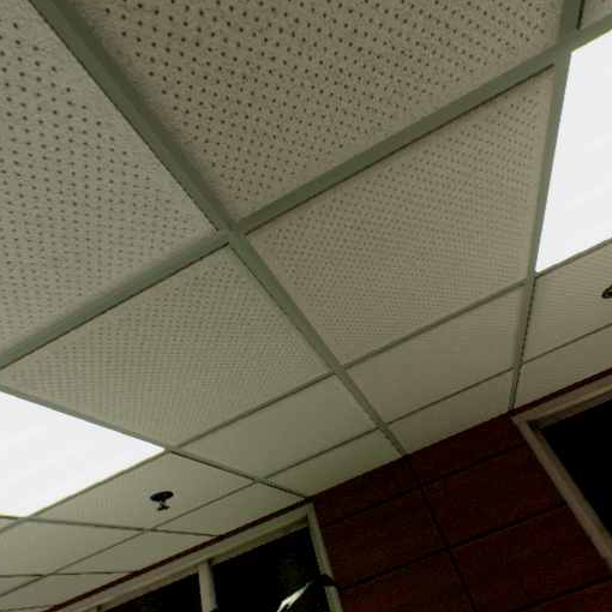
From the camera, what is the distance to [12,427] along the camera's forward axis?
152 cm

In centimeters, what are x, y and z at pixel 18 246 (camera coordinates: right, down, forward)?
(-72, -14, 100)

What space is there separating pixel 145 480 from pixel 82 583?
2429 mm

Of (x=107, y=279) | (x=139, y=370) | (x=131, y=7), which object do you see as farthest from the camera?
(x=139, y=370)

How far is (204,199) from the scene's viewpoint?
106 centimetres

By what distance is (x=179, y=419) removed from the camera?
183 centimetres

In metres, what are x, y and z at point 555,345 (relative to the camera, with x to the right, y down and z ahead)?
(1.63, 0.26, 2.45)

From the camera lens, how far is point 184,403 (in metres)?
1.74

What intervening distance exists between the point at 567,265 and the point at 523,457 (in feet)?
6.63

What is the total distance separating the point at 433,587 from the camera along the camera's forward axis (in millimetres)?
2813

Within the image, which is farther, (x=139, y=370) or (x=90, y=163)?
(x=139, y=370)

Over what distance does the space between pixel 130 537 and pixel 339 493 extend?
1785 mm

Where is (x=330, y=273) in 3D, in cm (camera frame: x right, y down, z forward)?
(9, -11, 138)

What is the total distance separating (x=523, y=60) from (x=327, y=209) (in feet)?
2.02

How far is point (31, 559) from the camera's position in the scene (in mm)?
2686

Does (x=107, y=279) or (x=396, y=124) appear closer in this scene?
(x=396, y=124)

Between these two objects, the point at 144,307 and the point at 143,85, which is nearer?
the point at 143,85

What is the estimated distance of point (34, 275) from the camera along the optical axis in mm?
1070

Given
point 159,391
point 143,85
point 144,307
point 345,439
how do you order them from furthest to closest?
point 345,439, point 159,391, point 144,307, point 143,85

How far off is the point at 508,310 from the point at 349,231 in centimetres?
115

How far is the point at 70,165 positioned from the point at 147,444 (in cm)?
147

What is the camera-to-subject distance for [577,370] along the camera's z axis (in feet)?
9.73

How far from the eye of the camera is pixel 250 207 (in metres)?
1.10
